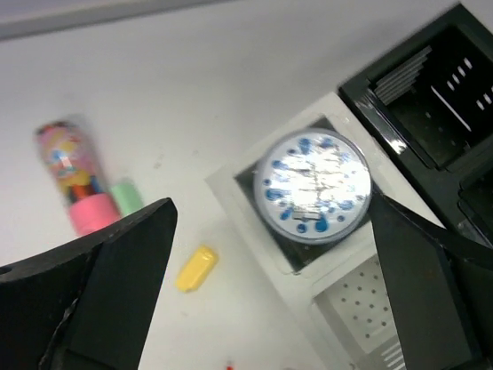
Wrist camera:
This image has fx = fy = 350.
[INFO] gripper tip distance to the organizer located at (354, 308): 0.207 m
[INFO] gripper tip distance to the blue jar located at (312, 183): 0.047 m
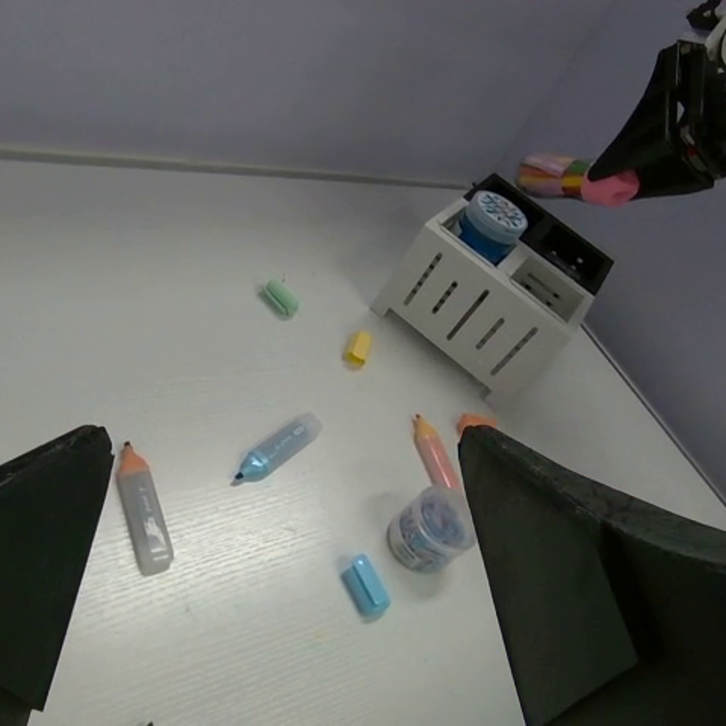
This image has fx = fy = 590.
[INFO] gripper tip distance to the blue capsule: 0.347 m
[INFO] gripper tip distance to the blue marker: 0.365 m
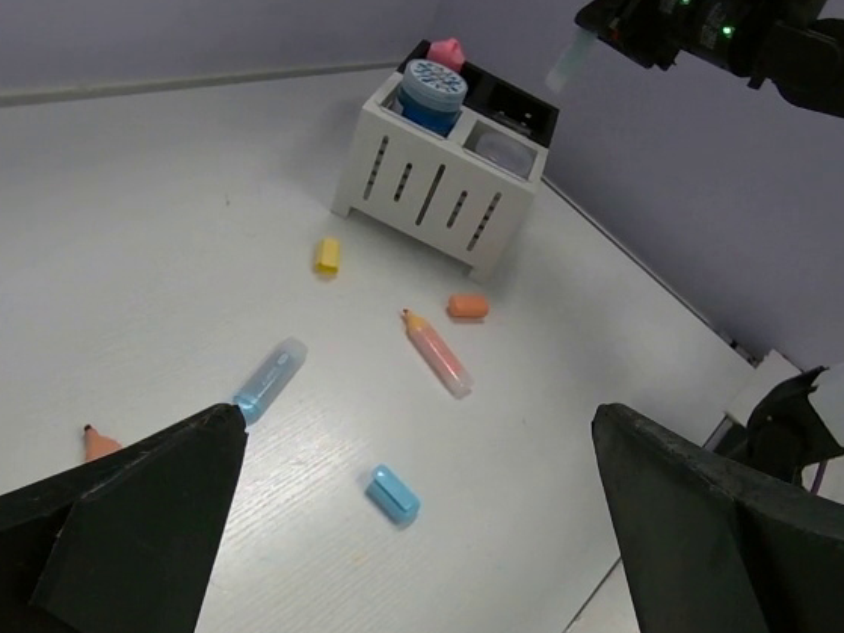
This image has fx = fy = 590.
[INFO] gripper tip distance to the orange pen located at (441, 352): 0.415 m
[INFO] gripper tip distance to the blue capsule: 0.314 m
